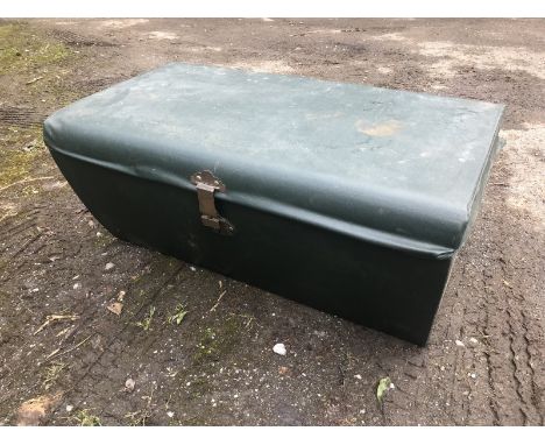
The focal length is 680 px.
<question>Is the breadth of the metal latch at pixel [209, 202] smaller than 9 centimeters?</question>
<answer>Yes.</answer>
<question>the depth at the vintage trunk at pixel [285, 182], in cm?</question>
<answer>Approx. 109.5 centimeters.</answer>
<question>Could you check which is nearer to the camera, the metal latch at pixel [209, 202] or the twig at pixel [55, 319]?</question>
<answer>The metal latch.</answer>
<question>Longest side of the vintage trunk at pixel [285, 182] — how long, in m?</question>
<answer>Approx. 0.762 meters.</answer>
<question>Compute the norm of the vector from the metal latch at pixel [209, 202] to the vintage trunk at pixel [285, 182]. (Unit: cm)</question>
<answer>Approx. 15.2 centimeters.</answer>
